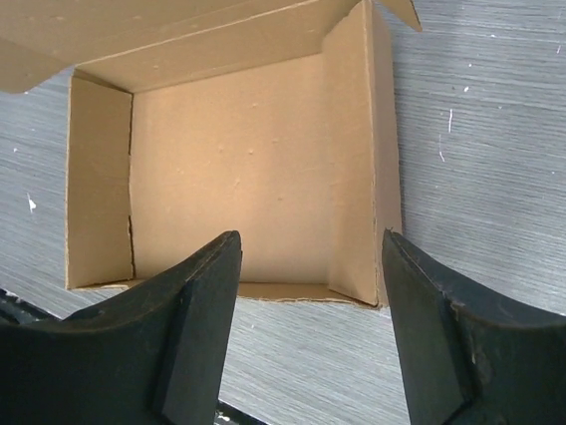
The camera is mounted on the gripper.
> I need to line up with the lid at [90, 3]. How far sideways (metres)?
0.128 m left.
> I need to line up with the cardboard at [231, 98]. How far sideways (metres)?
0.069 m left.
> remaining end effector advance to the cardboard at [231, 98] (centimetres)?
19.7 cm.
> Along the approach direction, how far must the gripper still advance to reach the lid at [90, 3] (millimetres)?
146 mm.
